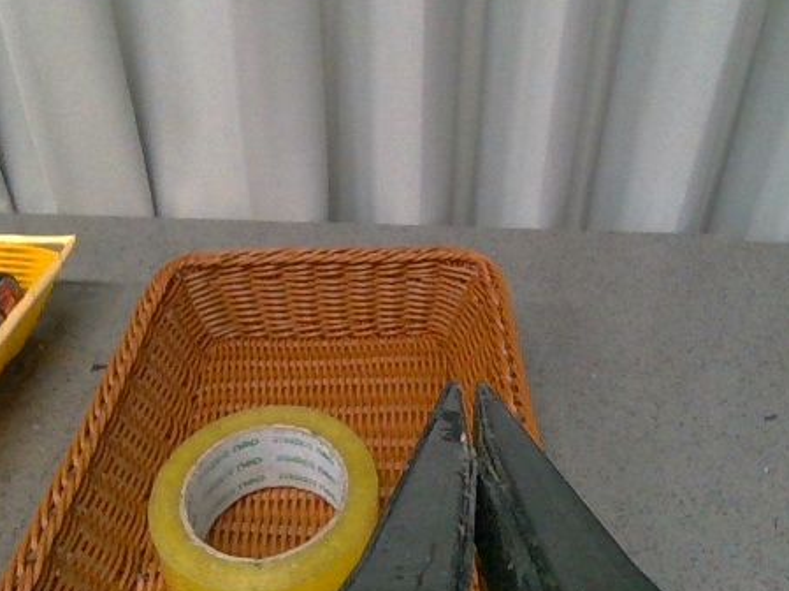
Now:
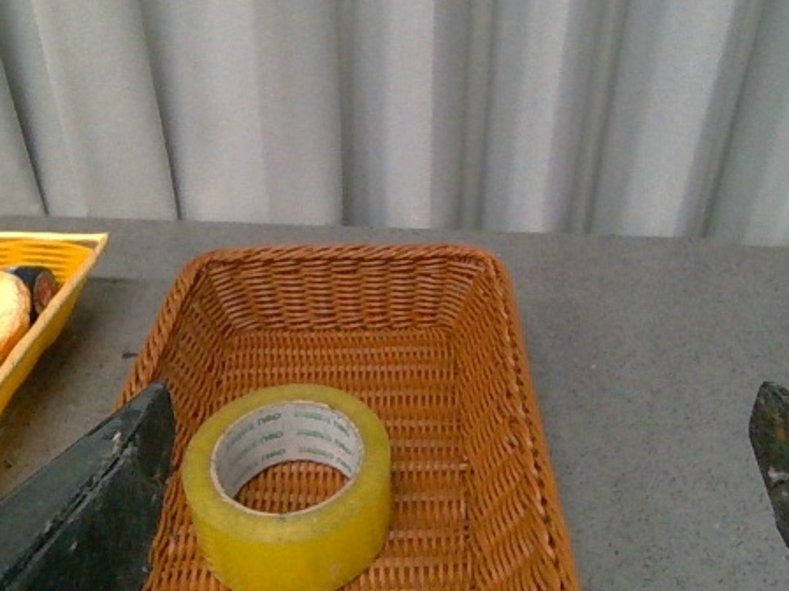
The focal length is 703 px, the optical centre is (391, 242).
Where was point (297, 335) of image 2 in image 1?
[279, 344]
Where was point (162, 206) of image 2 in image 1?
[137, 202]
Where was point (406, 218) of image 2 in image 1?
[396, 214]
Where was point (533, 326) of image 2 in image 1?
[530, 331]
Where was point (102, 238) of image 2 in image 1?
[69, 240]
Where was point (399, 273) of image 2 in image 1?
[388, 278]
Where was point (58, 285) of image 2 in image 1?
[22, 292]
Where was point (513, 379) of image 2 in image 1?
[511, 398]
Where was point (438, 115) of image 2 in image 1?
[428, 105]
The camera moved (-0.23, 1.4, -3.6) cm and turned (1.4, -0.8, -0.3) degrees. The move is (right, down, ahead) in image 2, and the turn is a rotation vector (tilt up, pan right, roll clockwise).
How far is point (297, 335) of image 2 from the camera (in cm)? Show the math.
Match in image 1: (279, 344)
Lens distortion: small
With the camera's turn undone = (279, 344) rotated by (-1.4, 0.8, 0.3) degrees = (288, 361)
Parallax in y = 361 - 335 = 26 px
Pixels from centre = 361 - 242 = 119 px
Depth = (focal length * move down - pixels from centre * move ahead) / parallax = (703 * 1.4 - 119 * (-3.6)) / 26 = (984.2 - (-428.4)) / 26 = 1412.6 / 26 = 54.3 cm
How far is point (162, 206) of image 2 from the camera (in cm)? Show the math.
Match in image 1: (137, 202)
Lens distortion: small
With the camera's turn undone = (137, 202) rotated by (-1.4, 0.8, 0.3) degrees = (148, 218)
Parallax in x = 148 - 162 = -14 px
Pixels from centre = 148 - 391 = -243 px
Depth = (focal length * move right - pixels from centre * move ahead) / parallax = (703 * (-0.23) - (-243) * (-3.6)) / (-14) = (-161.69 - 874.8) / (-14) = -1036.49 / (-14) = 74.0 cm
